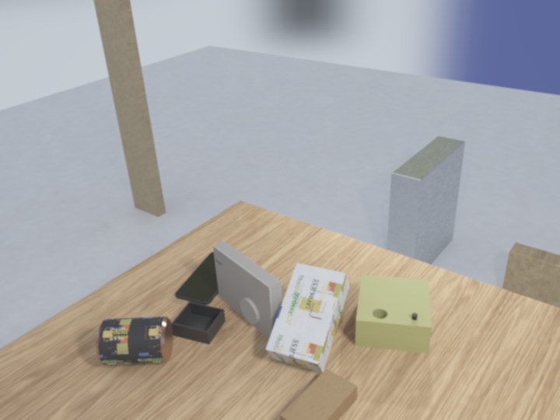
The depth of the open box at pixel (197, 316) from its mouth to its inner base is 2.6 cm.
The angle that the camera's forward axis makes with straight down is 61 degrees.
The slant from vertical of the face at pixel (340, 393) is 90 degrees.
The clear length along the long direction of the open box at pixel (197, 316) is 6.6 cm.
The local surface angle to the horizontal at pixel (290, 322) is 30 degrees.
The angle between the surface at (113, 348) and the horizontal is 65 degrees.
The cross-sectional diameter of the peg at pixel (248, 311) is 5.0 cm.
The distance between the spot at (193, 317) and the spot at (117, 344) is 16.7 cm.
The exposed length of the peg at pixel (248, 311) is 0.6 cm.
